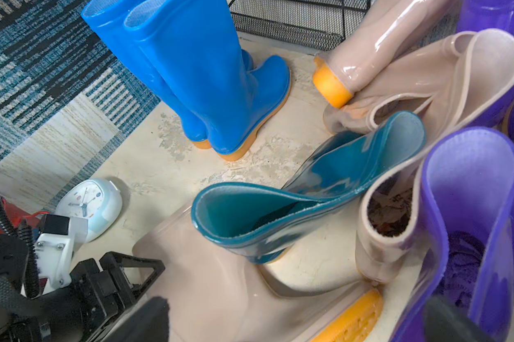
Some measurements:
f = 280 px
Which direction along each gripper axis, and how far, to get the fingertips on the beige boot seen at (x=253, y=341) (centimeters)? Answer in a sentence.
Seen from the gripper's frame, the fingertips reach the beige boot seen at (x=253, y=341) by moving 5.2 cm left, 23.2 cm down and 13.6 cm forward.
